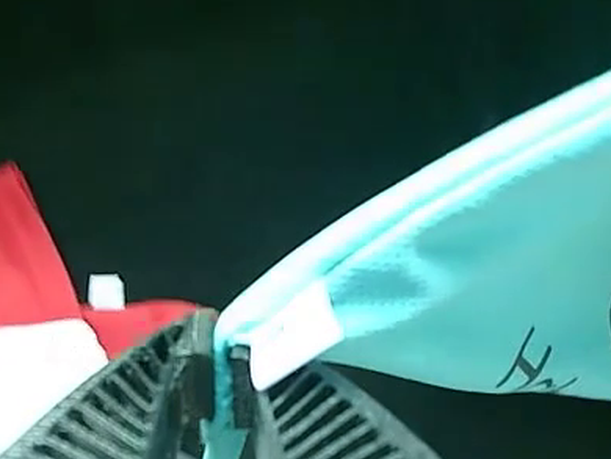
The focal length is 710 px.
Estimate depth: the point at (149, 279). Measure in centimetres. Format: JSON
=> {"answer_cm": 35}
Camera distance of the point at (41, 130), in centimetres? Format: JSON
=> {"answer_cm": 37}
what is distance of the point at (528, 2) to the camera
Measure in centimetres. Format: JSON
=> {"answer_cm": 34}
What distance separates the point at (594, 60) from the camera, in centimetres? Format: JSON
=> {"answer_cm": 33}
